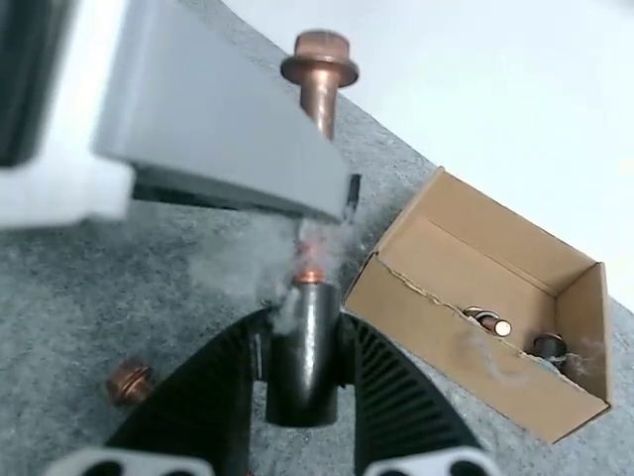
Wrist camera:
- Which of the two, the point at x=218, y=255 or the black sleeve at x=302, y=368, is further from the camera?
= point at x=218, y=255
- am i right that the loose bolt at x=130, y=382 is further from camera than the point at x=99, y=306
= No.
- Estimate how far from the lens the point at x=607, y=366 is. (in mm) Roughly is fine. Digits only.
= 257
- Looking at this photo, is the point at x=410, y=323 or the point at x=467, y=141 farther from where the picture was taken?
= point at x=467, y=141
